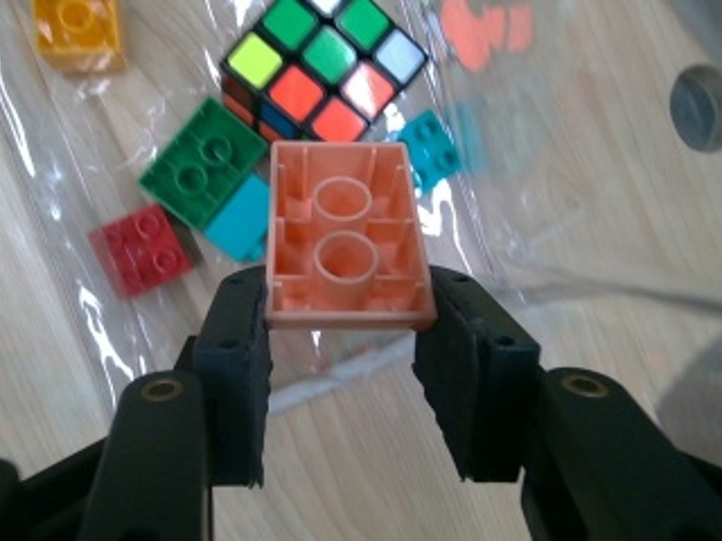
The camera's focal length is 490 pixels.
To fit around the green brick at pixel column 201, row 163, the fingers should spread 1.3 inches.
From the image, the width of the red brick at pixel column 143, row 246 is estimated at 1.3 inches.
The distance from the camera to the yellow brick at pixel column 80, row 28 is 7.7 inches.
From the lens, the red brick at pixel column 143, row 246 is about 8.0 inches away.
